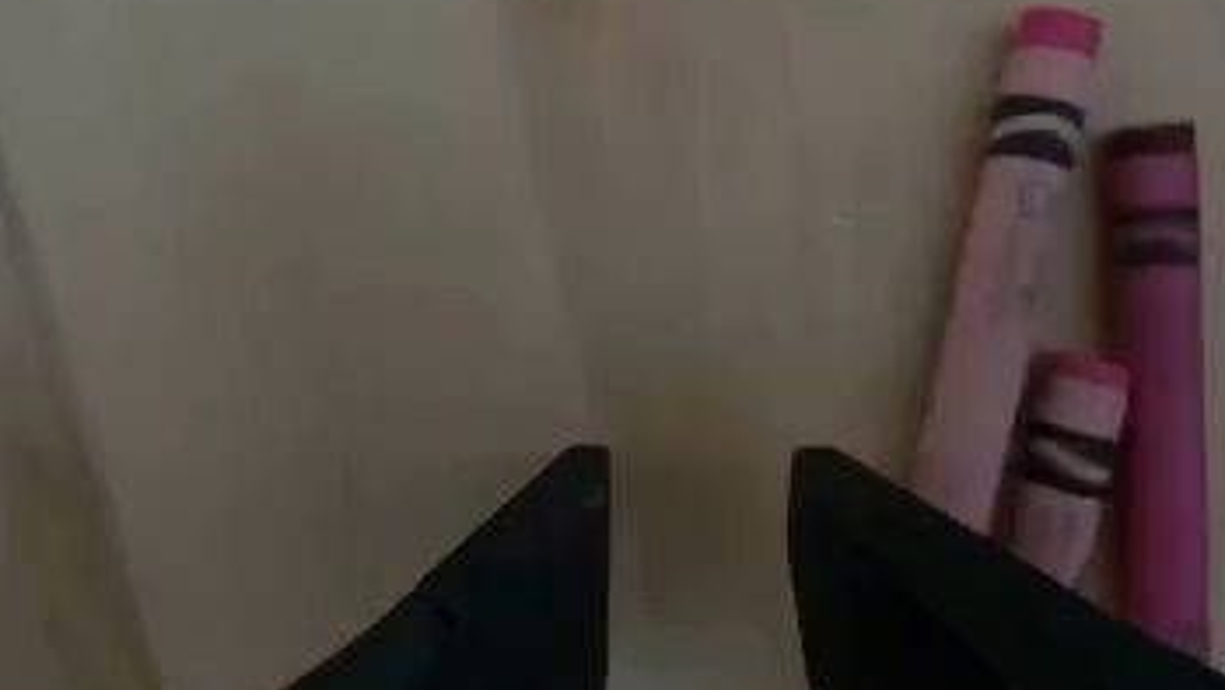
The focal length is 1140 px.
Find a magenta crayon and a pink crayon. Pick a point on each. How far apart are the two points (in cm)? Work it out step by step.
Magenta crayon: at (1079, 390), depth ~ 11.7 cm
Pink crayon: at (1055, 33), depth ~ 11.6 cm
Offset across the image ~ 3.7 cm
Depth offset = 11.7 - 11.6 = 0.1 cm
Distance = sqrt(offset across the image**2 + depth offset**2) = sqrt(3.7**2 + 0.1**2) = 3.7 cm
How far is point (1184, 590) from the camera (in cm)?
12.1
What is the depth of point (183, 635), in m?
0.11
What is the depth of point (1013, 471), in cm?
11.9
